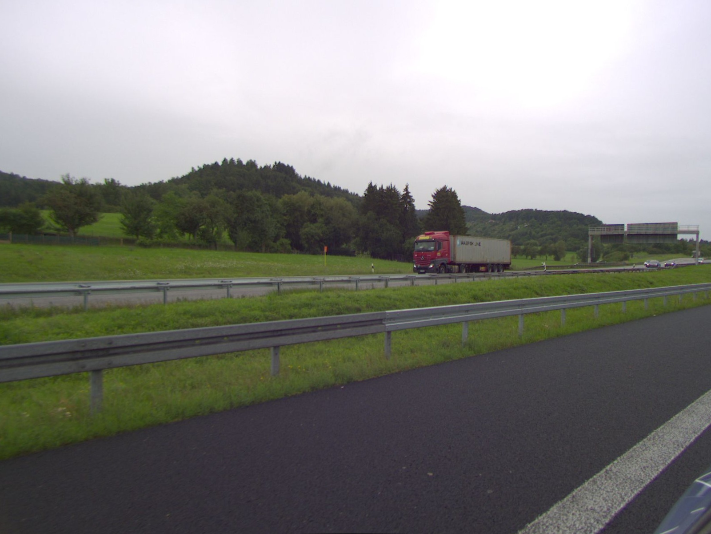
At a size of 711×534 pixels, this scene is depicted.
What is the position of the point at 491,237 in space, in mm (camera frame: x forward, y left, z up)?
(46233, -14229, 2955)

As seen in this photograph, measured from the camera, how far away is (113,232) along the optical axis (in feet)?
192

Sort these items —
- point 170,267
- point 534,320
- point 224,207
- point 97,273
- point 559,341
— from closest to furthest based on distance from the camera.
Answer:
point 559,341 < point 534,320 < point 97,273 < point 170,267 < point 224,207

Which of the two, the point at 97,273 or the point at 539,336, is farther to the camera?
the point at 97,273

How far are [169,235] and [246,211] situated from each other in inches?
631

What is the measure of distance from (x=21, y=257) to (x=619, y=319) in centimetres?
3246

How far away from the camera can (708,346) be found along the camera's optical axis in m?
8.06

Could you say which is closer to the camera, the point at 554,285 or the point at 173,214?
the point at 554,285

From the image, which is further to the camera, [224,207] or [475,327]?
[224,207]

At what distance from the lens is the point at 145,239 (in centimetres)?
5189

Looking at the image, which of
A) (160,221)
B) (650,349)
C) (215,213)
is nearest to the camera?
(650,349)

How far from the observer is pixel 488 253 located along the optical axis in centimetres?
4569

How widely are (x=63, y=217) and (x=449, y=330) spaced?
1831 inches

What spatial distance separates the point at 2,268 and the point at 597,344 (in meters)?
30.2

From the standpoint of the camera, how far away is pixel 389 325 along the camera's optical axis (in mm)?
6667

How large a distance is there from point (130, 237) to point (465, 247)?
41.9 metres

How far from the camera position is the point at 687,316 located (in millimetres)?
12786

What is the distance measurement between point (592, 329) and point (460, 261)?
3228 cm

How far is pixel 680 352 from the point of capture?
753 cm

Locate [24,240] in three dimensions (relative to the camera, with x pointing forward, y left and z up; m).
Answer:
(39.52, 29.69, 2.33)

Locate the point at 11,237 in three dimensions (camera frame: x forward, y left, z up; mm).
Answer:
(38571, 30091, 2463)

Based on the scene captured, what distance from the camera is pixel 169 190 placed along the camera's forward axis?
62.0 m

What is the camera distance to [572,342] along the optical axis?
840cm
